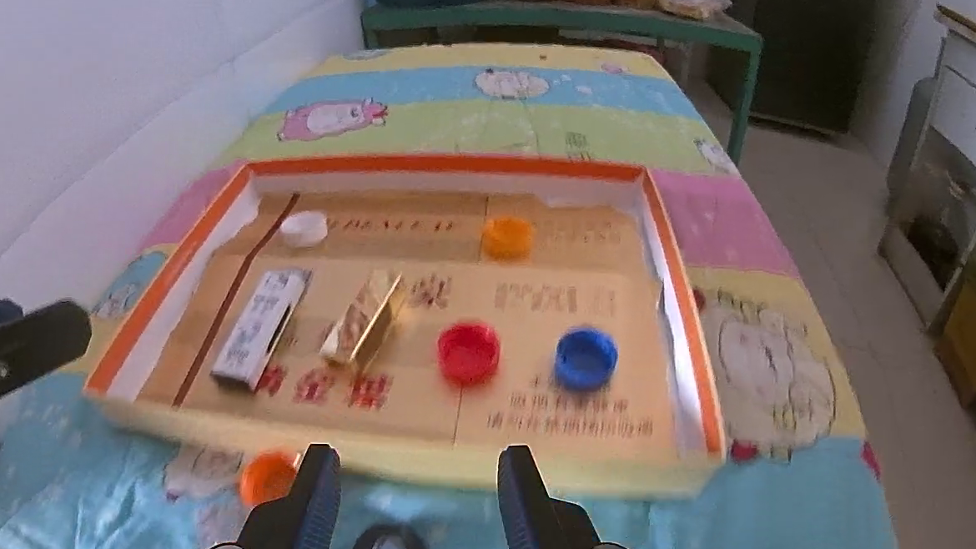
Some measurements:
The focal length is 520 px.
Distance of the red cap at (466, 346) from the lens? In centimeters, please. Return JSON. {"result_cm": 25.7}
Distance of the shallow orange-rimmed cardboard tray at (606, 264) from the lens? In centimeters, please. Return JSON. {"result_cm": 29.6}
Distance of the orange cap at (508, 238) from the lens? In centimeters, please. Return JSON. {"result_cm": 30.4}
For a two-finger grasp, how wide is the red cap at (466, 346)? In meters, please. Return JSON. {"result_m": 0.031}
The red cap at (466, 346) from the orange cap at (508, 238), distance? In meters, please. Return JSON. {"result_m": 0.084}
